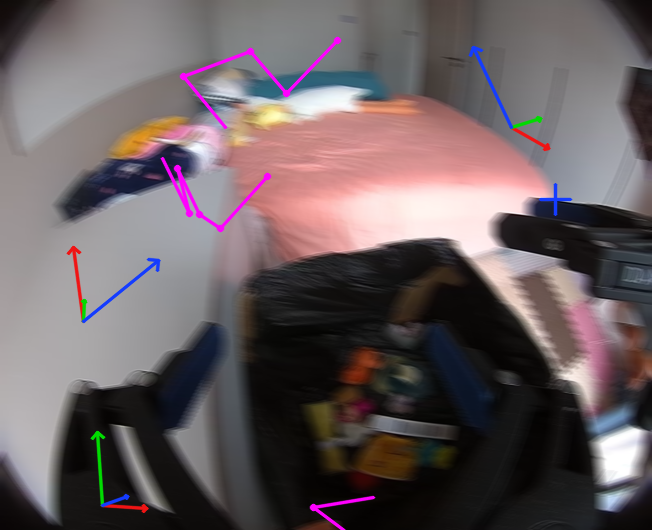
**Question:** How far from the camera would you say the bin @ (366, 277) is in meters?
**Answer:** The bin @ (366, 277) has a depth from the camera of 0.361m.

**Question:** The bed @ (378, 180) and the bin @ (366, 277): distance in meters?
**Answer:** distance from the bed @ (378, 180) to the bin @ (366, 277) is roughly 0.583m

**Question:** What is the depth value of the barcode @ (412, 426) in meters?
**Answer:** From the viewpoint of this photo, the barcode @ (412, 426) is 0.316m away.

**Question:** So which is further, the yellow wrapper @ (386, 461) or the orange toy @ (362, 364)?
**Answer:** Of the yellow wrapper @ (386, 461) and the orange toy @ (362, 364), the one with the larger depth is the orange toy.

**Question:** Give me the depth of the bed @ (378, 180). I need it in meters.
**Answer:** The distance from the camera to the bed @ (378, 180) is 0.842m.

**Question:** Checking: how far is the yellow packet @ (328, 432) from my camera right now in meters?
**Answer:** The range from the camera to the yellow packet @ (328, 432) is 0.338m.

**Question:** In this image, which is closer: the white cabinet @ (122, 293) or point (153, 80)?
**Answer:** Between the white cabinet @ (122, 293) and point (153, 80), the lens is nearest to the white cabinet @ (122, 293).

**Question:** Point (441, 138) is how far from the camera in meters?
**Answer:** Point (441, 138) sits 1.099m from the camera.

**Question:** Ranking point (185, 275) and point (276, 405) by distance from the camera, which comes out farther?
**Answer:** Between point (185, 275) and point (276, 405), the more distant from the lens is point (276, 405).

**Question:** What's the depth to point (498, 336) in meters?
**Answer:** Looking through the camera, point (498, 336) is about 0.272m away.

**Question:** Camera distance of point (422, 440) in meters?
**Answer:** From where the picture was taken, point (422, 440) is about 0.313m away.

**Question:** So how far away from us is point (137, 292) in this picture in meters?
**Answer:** The distance between the lens and point (137, 292) is 0.205m.

